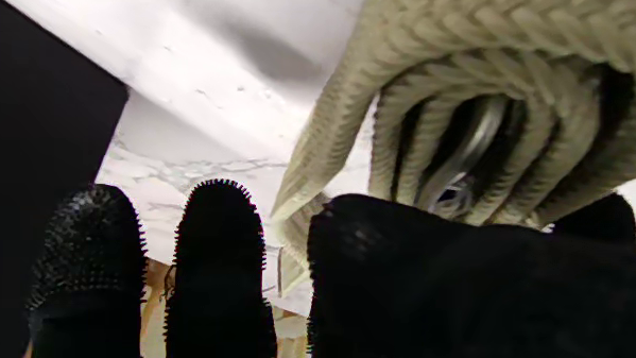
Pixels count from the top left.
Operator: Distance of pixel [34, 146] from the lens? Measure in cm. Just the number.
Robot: 17.7
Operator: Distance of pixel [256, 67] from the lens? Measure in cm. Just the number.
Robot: 17.0
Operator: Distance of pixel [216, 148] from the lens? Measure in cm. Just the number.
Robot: 24.3
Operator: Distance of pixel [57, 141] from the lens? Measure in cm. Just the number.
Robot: 18.4
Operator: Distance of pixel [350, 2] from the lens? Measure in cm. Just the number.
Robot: 12.9
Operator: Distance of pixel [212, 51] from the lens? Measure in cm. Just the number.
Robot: 16.6
